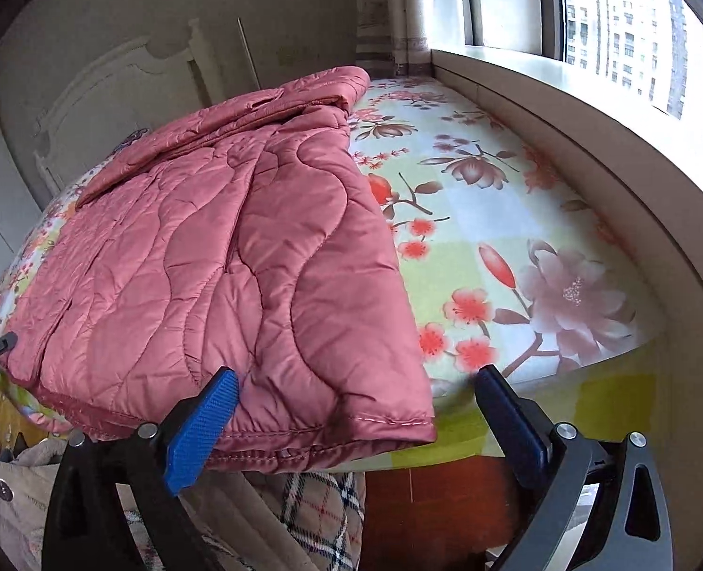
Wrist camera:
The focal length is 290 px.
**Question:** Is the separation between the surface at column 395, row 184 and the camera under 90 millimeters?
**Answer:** No

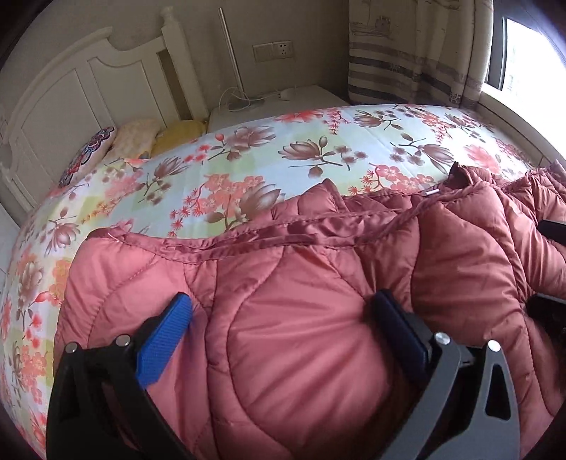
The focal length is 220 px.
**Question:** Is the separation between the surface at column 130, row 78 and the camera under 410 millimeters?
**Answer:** No

